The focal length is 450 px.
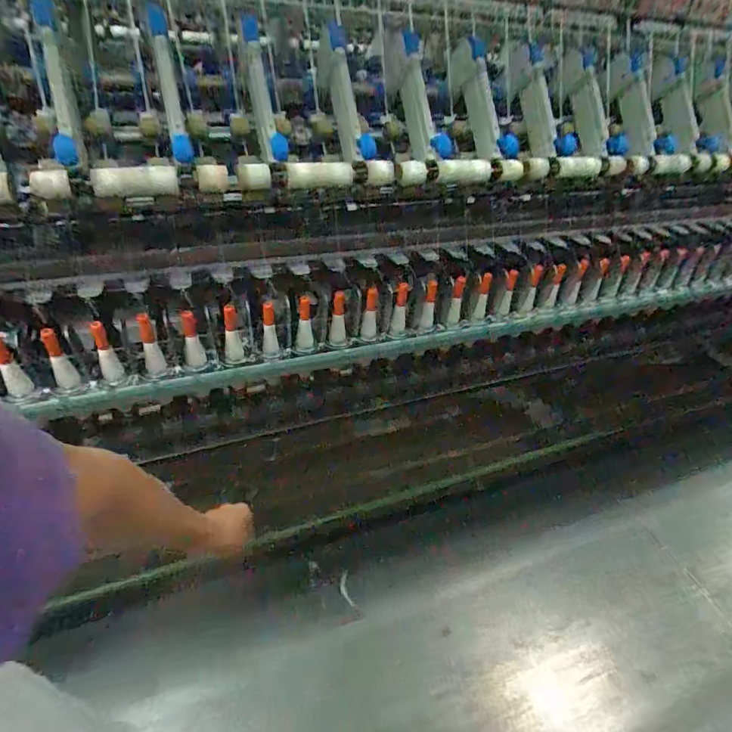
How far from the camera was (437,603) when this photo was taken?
1.234 metres

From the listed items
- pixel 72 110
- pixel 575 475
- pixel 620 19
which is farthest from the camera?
pixel 575 475

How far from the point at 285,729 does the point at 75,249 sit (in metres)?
1.057

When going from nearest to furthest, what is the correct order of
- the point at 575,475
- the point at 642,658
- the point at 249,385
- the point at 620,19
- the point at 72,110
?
the point at 72,110 < the point at 249,385 < the point at 620,19 < the point at 642,658 < the point at 575,475

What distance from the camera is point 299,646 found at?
111.6 cm

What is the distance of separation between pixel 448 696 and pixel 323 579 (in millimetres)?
405

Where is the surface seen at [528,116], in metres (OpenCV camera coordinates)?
(0.352, -0.540, 0.974)

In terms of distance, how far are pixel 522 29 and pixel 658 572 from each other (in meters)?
1.566

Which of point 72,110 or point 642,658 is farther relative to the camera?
point 642,658

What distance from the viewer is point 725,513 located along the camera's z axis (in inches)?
60.71

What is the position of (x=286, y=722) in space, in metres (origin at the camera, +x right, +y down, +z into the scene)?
(-0.176, 0.796, 1.002)

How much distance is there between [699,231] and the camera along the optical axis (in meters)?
1.264

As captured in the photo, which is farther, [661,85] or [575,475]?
[575,475]

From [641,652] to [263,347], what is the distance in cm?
128.5

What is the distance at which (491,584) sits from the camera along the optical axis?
4.260 feet

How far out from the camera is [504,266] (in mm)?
1052

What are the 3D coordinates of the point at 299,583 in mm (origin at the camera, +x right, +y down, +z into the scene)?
(-179, 580, 1198)

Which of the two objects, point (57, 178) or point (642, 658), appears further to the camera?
point (642, 658)

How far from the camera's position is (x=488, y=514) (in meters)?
1.429

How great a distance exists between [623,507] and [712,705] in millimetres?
558

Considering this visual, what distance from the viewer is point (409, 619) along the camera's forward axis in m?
1.193

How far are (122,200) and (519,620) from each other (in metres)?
1.354

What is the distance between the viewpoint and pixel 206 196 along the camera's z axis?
671mm
